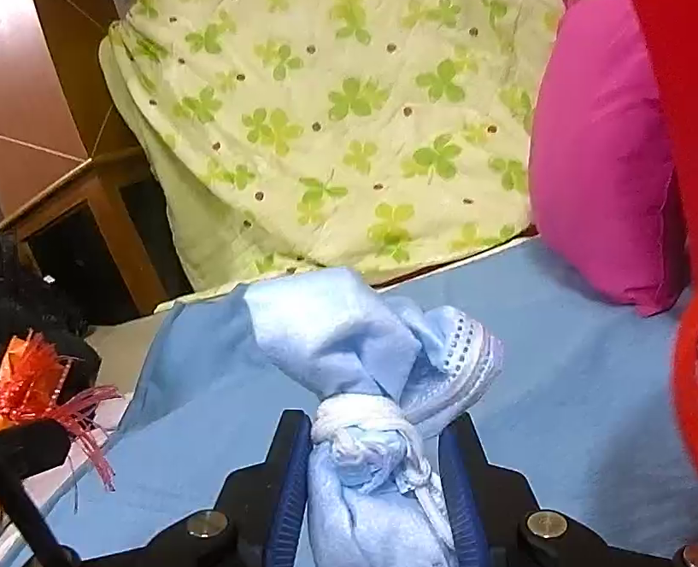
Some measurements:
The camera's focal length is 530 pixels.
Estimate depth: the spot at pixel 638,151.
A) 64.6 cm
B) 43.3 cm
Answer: B
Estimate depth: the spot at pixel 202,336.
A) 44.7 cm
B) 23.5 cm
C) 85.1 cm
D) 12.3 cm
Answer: C
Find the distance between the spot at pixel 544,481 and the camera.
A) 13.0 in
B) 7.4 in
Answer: A
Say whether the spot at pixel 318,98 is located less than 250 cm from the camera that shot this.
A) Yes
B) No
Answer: A
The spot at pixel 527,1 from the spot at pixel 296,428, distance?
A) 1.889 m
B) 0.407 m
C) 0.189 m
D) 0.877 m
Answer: D
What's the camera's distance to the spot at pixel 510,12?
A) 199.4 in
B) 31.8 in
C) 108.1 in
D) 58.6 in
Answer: B
